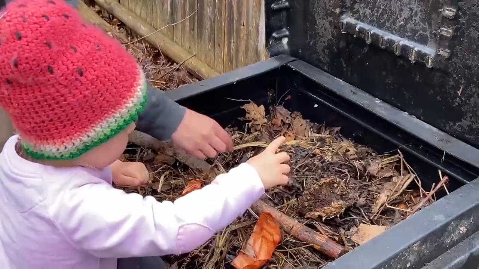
Query: Need the closer of the green knit brim and the surface at x=313, y=188 to the camera.
1. the green knit brim
2. the surface at x=313, y=188
Result: 1.
Query: Who's closer to the camera, the sweatshirt sleeve seen at x=152, y=218 or the grey sleeve seen at x=160, y=115?
1. the grey sleeve
2. the sweatshirt sleeve
Result: 2.
Query: Give me the range from the camera to the surface at x=137, y=104.
1. 5.2 feet
2. 2.2 feet
3. 1.4 feet
4. 3.4 feet
Result: 4.
Query: How far apart, point to point, are the green knit brim seen at x=97, y=137 and the sweatshirt sleeve seen at x=152, y=218?
1. 0.4 feet
2. 1.7 feet
3. 0.8 feet
4. 3.6 feet
Result: 1.
Query: For this image, determine the depth of the surface at x=341, y=137.
1. 18.3 feet
2. 5.0 feet
3. 11.9 feet
4. 7.7 feet
Result: 2.
